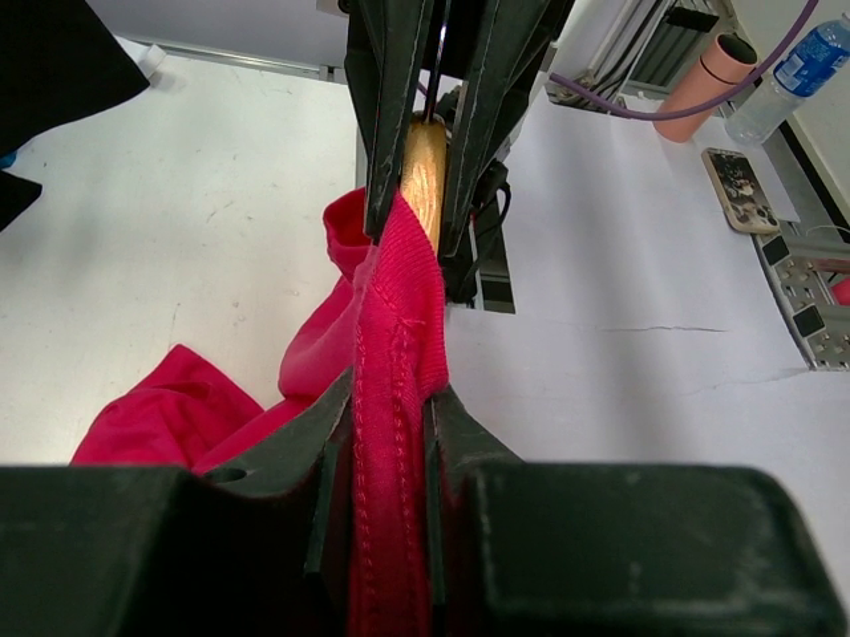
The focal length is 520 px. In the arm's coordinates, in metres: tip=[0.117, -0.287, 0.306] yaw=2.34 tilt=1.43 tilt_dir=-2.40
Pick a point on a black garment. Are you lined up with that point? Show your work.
Black garment: at (67, 72)
Going straight down, the gripper lands at: (396, 382)
Error right in the image ~ -0.190 m
Error up in the image ~ 0.226 m
Image right, in the arm's axes = (cos(yaw), sin(yaw)) = (cos(2.34), sin(2.34)) = (-0.696, 0.718)
Image up, in the arm's axes = (-sin(yaw), cos(yaw)) = (-0.718, -0.696)
Move = error right * image right + error up * image up = -0.190 * (-0.696, 0.718) + 0.226 * (-0.718, -0.696) = (-0.030, -0.294) m
Target = tip + move = (0.117, -0.287) + (-0.030, -0.294) = (0.087, -0.581) m
Length of the move = sqrt((-0.030)**2 + (-0.294)**2) = 0.296 m
Lined up (within 0.02 m)? 0.296 >= 0.02, so no
